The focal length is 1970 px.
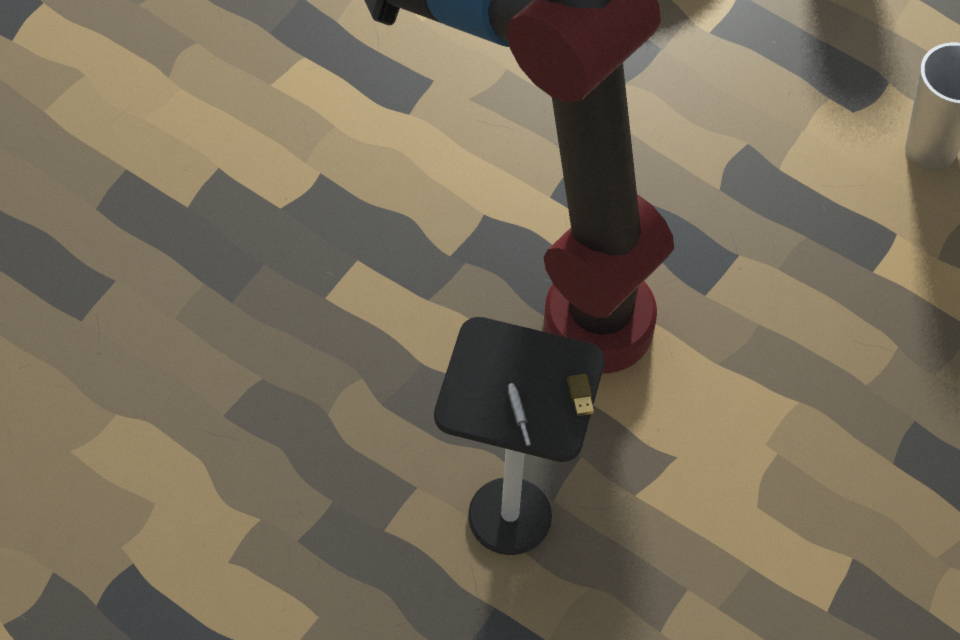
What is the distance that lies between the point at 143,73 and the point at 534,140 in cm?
36.7

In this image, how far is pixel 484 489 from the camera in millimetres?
1597

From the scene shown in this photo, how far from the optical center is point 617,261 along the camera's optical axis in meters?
1.546

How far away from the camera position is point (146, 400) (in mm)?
1642

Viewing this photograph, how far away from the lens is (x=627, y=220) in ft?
5.001

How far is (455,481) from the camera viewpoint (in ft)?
5.280

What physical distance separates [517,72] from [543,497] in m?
0.439

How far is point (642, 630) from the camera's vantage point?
154.6 cm

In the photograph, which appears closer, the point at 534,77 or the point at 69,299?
the point at 534,77

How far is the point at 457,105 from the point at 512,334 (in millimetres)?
435

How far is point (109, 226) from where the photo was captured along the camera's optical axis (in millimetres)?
1730

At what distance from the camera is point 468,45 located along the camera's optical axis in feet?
6.041

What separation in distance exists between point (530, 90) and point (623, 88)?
15.47 inches

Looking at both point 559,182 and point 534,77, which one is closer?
point 534,77

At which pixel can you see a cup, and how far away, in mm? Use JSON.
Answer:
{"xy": [936, 110], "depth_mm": 1697}

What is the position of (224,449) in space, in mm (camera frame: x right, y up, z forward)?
(-210, -107, 1620)

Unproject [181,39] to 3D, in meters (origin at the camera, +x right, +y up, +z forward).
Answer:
(-0.279, 0.262, 1.838)

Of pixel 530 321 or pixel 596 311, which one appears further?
pixel 530 321
